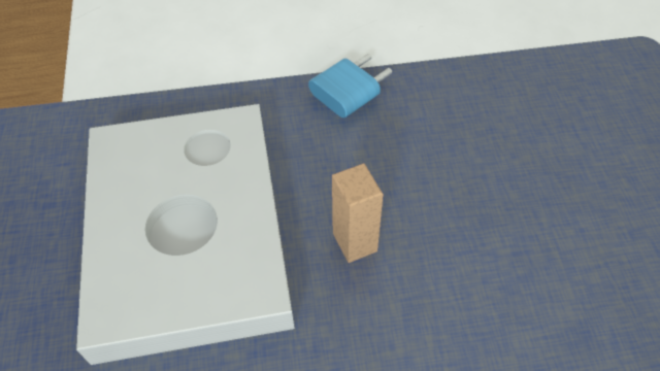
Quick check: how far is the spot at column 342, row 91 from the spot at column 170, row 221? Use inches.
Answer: about 5 inches
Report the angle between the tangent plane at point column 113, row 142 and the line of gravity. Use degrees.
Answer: about 90°
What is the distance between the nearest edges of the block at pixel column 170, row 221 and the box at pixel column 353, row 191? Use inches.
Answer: about 1 inch
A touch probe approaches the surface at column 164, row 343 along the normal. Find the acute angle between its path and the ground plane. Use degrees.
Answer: about 0°
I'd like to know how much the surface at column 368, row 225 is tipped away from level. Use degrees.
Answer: about 90°
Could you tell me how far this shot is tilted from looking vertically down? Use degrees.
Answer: about 36°
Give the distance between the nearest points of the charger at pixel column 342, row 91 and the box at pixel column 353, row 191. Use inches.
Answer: about 3 inches
